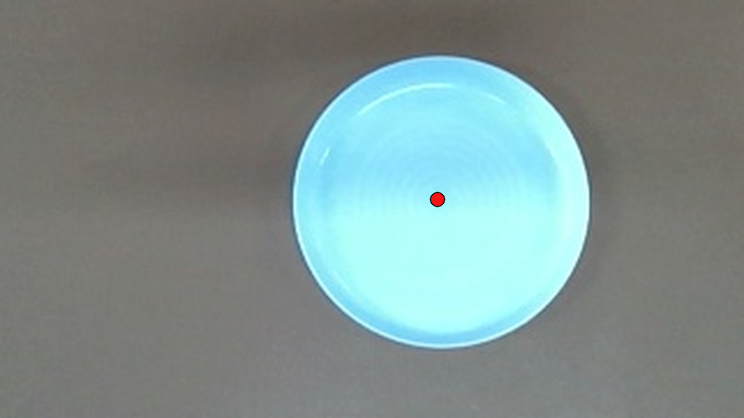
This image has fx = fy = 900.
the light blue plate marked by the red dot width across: 18.6 centimeters
